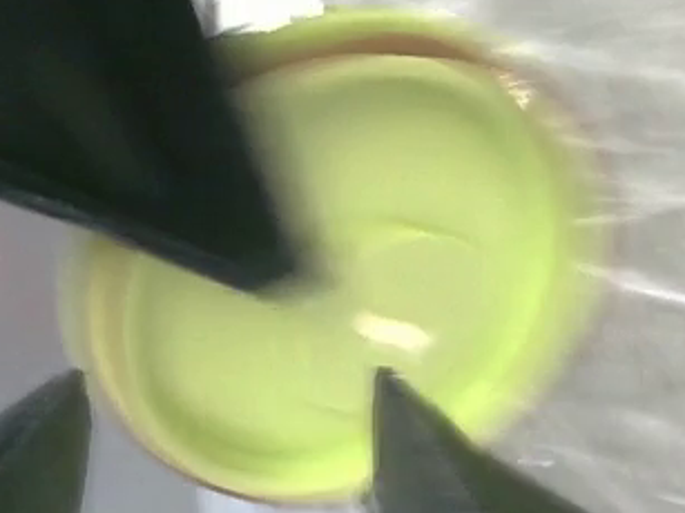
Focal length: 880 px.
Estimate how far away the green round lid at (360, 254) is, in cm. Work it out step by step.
Physical size: about 10.8 cm
Endpoints: (191, 475), (500, 74)
Apparent size = sqrt((500 - 191)^2 + (475 - 74)^2) = 506 px
Distance = focal length * physical size / apparent size = 880 * 10.8 / 506 = 18.8 cm
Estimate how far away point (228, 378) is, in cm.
19.3
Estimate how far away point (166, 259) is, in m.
0.162
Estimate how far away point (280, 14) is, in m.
0.425
